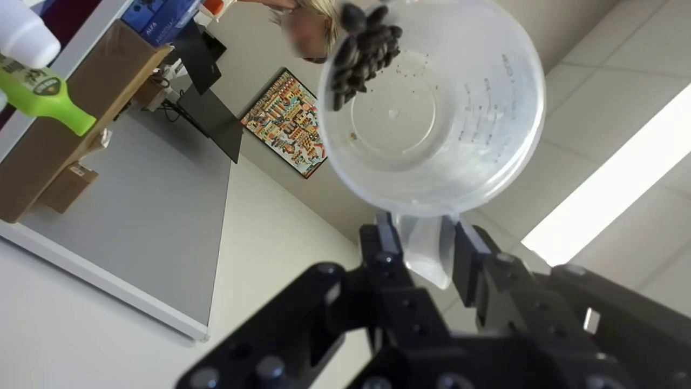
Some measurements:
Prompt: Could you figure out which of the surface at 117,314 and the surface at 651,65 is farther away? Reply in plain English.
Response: Out of the surface at 117,314 and the surface at 651,65, the one further from the camera is the surface at 651,65.

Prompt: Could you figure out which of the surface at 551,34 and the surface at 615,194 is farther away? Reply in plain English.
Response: Out of the surface at 551,34 and the surface at 615,194, the one further from the camera is the surface at 551,34.

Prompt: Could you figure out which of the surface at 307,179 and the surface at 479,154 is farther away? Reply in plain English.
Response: Out of the surface at 307,179 and the surface at 479,154, the one further from the camera is the surface at 307,179.

